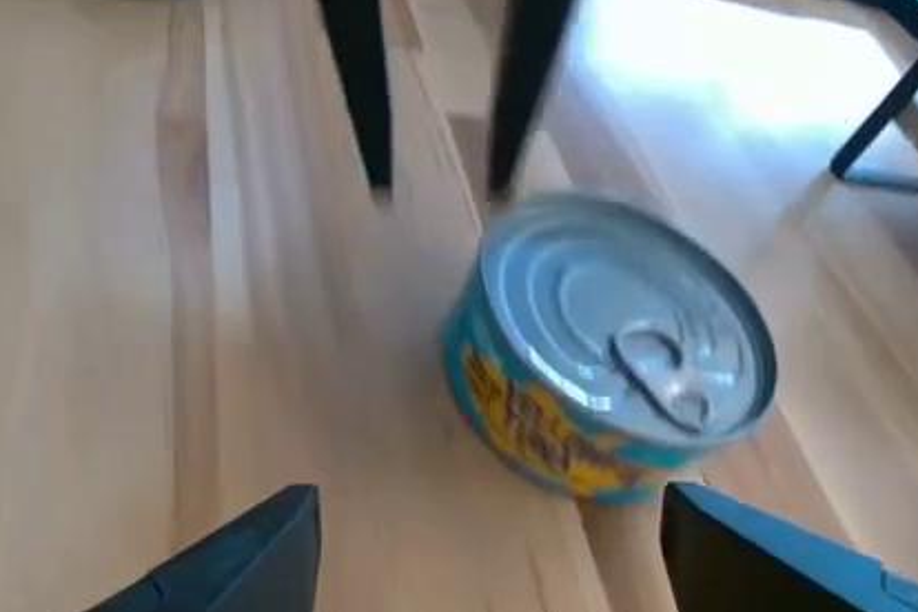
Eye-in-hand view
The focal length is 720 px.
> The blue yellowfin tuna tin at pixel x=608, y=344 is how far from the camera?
About 17.4 cm
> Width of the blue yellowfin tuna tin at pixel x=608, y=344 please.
About 7.3 cm
